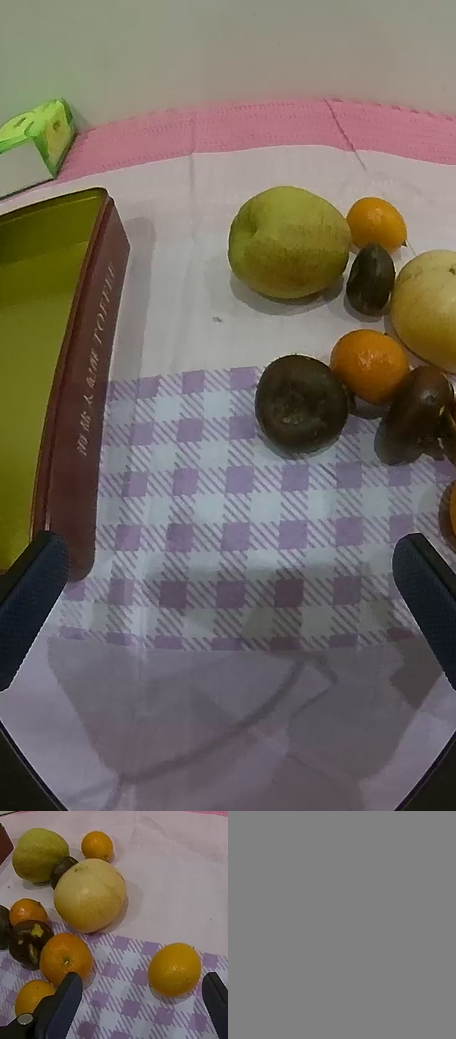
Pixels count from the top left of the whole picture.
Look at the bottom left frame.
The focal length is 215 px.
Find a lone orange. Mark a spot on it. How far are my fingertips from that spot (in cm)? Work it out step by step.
Where the fingertips would meet: at (143, 979), depth ≈ 12.9 cm
Lone orange: at (174, 968), depth ≈ 13.4 cm
Ahead = object depth - fingertip depth = 13.4 - 12.9 = 0.5 cm
Right of the fingertips ≈ 2.0 cm
Down from the fingertips ≈ -0.5 cm
Total distance = √(ahead² + right² + down²) = √(0.5² + 2.0² + (-0.5)²) = 2.1 cm
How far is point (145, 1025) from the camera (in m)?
0.142
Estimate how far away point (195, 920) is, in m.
0.190
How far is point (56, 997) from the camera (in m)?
0.087
